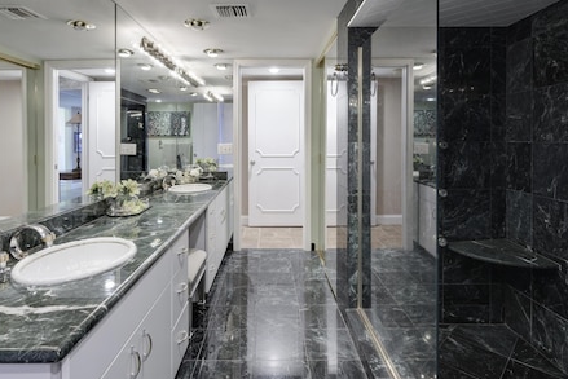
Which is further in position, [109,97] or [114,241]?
[109,97]

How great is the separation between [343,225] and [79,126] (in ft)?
6.52

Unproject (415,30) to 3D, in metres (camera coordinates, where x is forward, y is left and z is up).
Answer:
(1.78, -0.66, 0.80)

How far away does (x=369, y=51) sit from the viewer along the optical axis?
2422mm

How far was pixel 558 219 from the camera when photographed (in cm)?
231

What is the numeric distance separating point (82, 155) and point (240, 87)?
2.32m

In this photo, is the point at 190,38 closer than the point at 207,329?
No

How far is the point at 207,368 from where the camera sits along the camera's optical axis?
213 cm

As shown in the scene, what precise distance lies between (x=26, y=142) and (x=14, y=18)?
525mm

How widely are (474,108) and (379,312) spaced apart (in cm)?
161

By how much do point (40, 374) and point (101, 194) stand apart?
60.4 inches

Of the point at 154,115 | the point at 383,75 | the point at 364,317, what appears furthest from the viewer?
the point at 154,115

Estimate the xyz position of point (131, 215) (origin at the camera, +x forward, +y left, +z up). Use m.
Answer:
(2.22, 0.98, -0.16)

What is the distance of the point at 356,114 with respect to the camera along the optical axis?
102 inches

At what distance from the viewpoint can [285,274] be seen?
11.8 ft

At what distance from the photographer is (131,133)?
9.38ft

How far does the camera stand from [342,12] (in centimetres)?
255

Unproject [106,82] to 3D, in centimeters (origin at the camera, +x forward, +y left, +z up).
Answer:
(232, 123, 75)

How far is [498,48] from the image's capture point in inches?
104

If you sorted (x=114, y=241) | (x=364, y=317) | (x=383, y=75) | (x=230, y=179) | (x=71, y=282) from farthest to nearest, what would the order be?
(x=230, y=179) > (x=364, y=317) > (x=383, y=75) > (x=114, y=241) > (x=71, y=282)

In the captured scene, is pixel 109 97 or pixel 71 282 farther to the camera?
pixel 109 97

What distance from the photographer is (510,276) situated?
268cm

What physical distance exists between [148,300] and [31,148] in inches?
34.2
